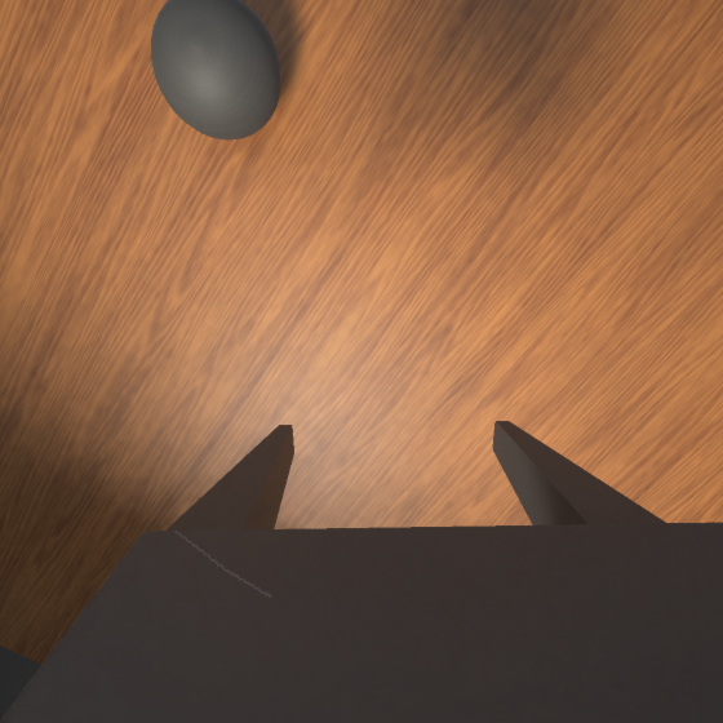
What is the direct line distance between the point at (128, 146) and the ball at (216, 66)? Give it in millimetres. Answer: ~106 millimetres
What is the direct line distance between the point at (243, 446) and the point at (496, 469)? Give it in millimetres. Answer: ~207 millimetres
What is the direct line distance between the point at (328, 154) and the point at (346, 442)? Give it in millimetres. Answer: ~209 millimetres
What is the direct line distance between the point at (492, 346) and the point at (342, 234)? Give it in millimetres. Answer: ~136 millimetres
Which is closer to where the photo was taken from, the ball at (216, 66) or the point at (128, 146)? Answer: The ball at (216, 66)
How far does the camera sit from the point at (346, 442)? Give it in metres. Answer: ~0.320 metres
